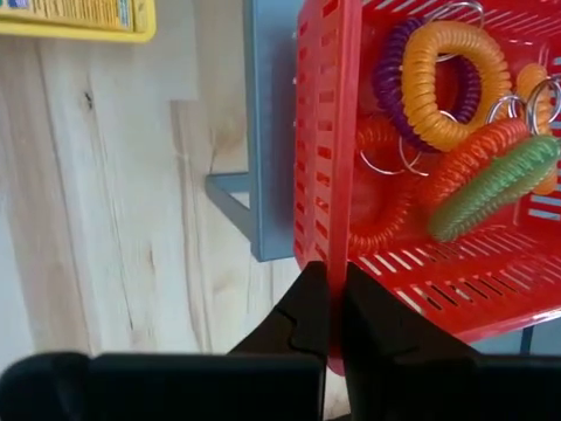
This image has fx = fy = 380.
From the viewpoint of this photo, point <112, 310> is 29.2 cm away.
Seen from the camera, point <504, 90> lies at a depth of 16.0 cm.
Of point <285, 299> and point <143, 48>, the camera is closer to point <285, 299>.
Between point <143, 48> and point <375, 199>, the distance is 19.4 cm.
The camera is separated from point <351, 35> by 8.4 cm.
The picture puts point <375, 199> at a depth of 17.4 cm.
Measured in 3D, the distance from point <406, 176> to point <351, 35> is 10.2 cm.
